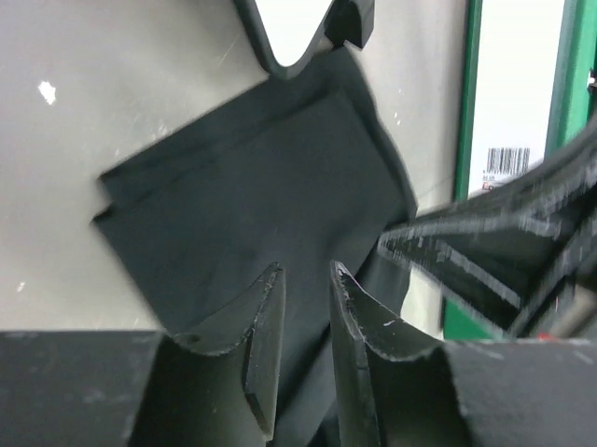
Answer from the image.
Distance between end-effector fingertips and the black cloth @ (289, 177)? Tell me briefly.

About 5.9 cm.

